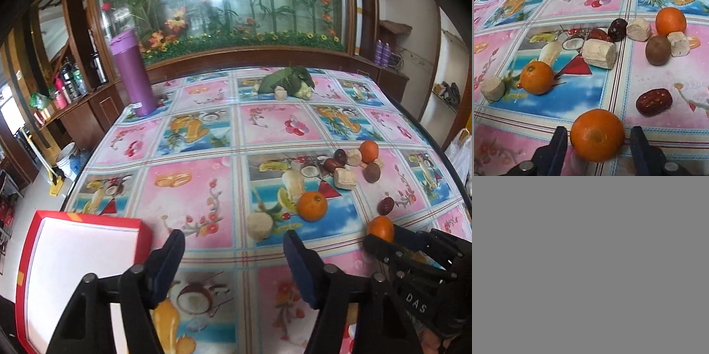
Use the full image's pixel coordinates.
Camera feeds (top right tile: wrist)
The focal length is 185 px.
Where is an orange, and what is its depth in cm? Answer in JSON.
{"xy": [597, 136], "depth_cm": 10.5}
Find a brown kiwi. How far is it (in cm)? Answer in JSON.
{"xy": [657, 50], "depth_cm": 14.9}
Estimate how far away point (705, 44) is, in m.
0.17
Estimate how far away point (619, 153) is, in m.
0.12
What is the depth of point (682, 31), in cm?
16.1
